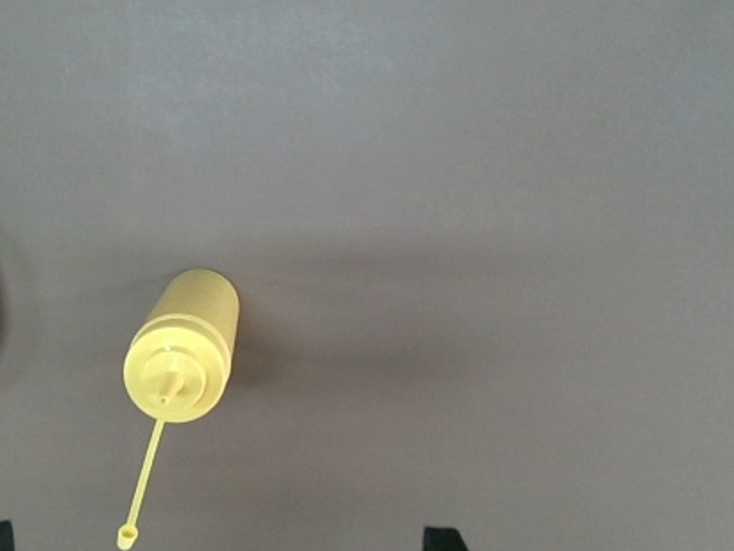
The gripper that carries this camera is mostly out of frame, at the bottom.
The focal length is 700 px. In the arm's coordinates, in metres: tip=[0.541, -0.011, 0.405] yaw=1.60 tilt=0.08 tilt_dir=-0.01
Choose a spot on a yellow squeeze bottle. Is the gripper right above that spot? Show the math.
Yellow squeeze bottle: at (178, 365)
Going straight down, the gripper lands at: (254, 265)
Gap right in the picture ≈ -0.042 m
Gap up in the picture ≈ -0.032 m
Picture right, in the arm's axes = (cos(yaw), sin(yaw)) = (cos(1.60), sin(1.60)) = (-0.029, 1.000)
Picture up, in the arm's axes = (-sin(yaw), cos(yaw)) = (-1.000, -0.029)
Move = gap right * picture right + gap up * picture up = -0.042 * (-0.029, 1.000) + (-0.032) * (-1.000, -0.029) = (0.033, -0.041) m
Goal = tip + move = (0.541, -0.011) + (0.033, -0.041) = (0.574, -0.052) m
Distance to move = sqrt(0.033^2 + (-0.041)^2) = 0.053 m
Lined up (within 0.02 m)? 0.053 >= 0.02, so no
